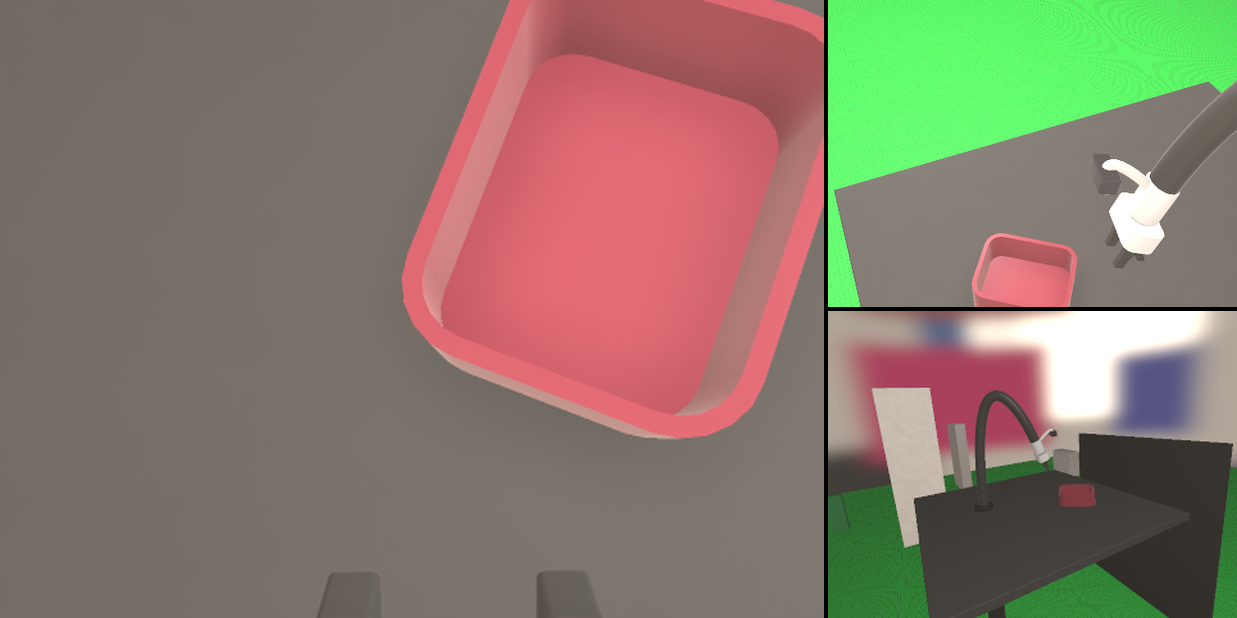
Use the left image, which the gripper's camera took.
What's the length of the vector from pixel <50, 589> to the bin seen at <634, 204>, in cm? I get 30.8 cm.
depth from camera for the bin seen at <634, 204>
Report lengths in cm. Roughly 31.5 cm.
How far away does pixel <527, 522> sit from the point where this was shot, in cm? I'd say 30.2 cm.
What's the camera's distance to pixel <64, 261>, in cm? Approximately 35.4 cm.
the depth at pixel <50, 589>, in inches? Roughly 12.9 in.
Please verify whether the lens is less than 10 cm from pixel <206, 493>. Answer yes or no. No.
